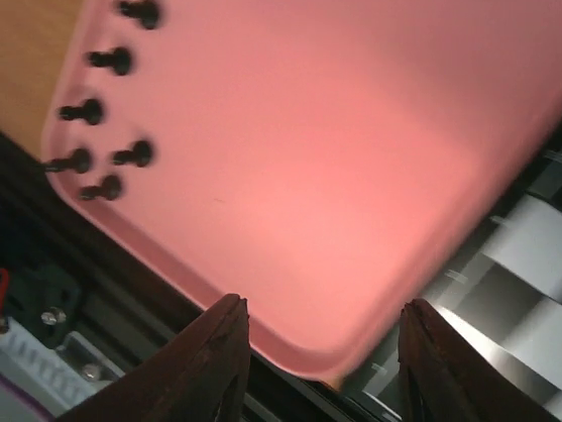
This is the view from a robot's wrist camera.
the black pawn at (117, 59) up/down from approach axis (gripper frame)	Up: 0.038 m.
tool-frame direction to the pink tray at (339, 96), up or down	Up.
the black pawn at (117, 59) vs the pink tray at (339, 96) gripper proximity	The pink tray.
